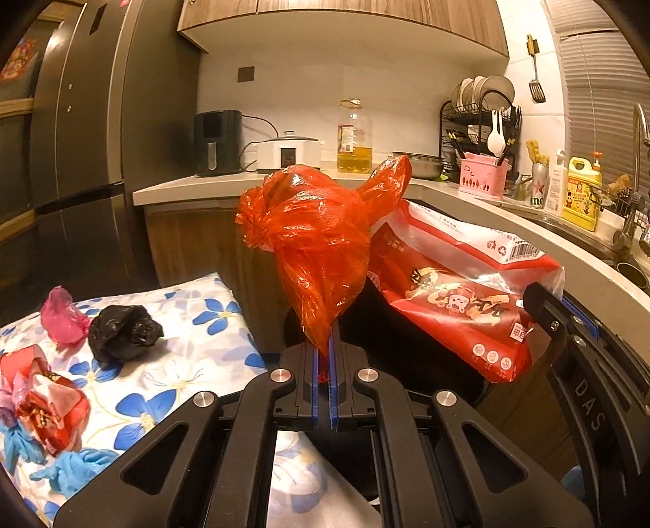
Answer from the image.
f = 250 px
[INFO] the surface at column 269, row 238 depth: 11.7 centimeters
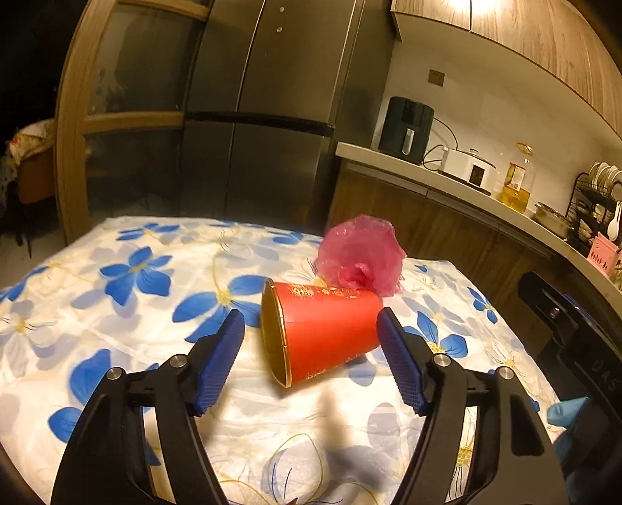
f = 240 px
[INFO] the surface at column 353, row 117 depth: 81.6 centimeters
